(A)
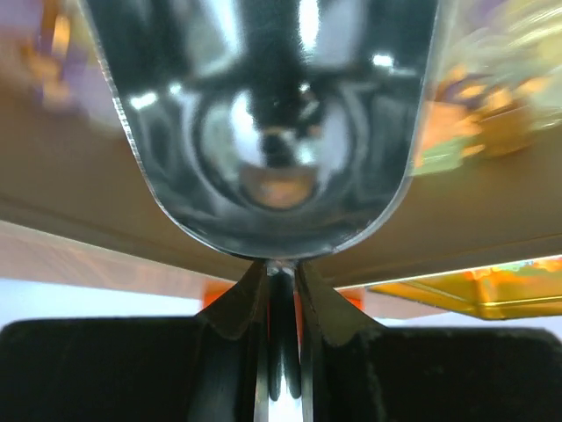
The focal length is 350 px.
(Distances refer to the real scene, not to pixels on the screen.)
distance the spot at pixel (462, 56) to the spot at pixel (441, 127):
0.031 m
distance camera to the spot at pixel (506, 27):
0.090 m
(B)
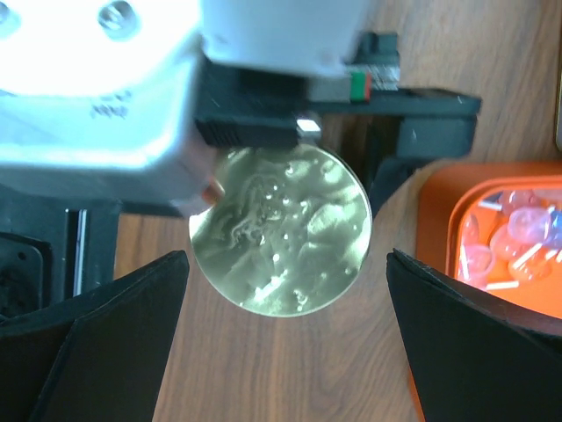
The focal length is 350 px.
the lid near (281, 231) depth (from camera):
0.151 m
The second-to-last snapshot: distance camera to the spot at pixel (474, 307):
0.281 m
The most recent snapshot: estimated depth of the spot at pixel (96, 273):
0.269 m
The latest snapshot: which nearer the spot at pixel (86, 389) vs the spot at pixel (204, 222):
The spot at pixel (86, 389)
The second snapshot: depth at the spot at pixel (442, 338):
0.097 m
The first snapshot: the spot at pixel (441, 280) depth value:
0.256 m
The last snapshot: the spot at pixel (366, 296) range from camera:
0.239 m
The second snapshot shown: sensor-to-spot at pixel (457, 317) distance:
0.089 m
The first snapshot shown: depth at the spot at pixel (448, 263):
0.138 m
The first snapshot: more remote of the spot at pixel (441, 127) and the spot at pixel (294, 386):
The spot at pixel (441, 127)
